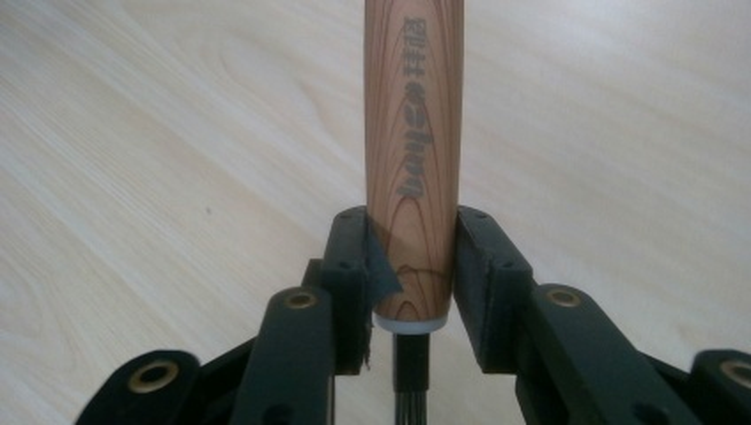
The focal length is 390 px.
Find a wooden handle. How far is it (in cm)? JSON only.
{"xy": [413, 27], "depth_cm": 8.3}
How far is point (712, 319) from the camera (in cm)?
16.7
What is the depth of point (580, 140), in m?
0.20
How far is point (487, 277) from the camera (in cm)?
7.5
